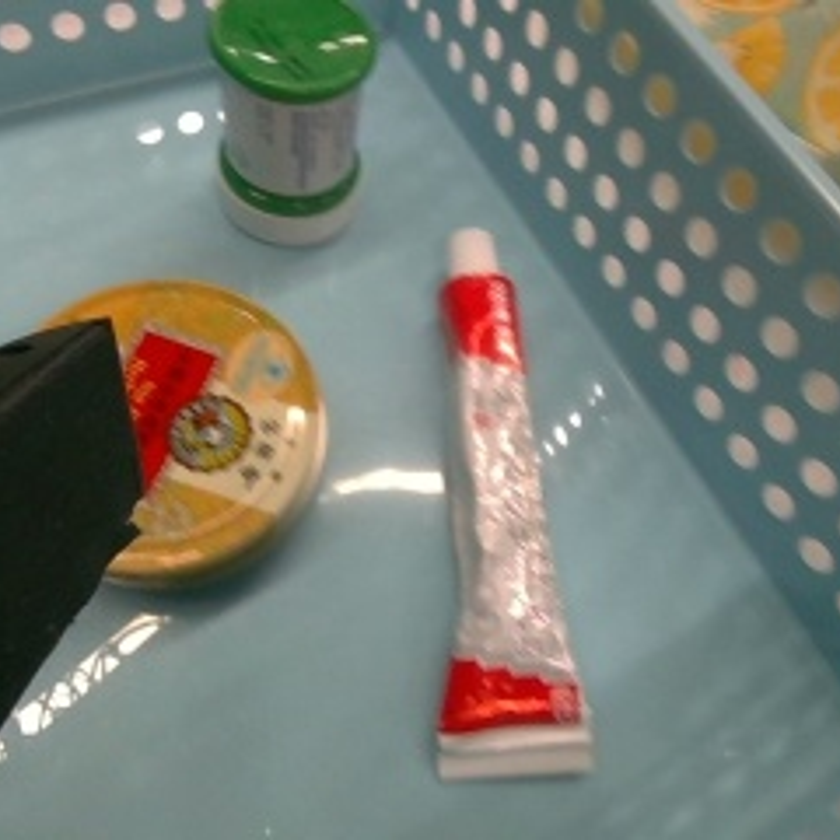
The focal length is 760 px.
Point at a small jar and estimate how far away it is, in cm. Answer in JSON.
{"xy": [288, 113], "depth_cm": 17.6}
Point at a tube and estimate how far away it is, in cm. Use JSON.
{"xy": [498, 509], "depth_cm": 17.4}
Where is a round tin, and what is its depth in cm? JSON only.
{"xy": [215, 428], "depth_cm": 16.5}
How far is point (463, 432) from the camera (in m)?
0.18
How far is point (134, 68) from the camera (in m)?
0.23
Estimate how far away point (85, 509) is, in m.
0.07
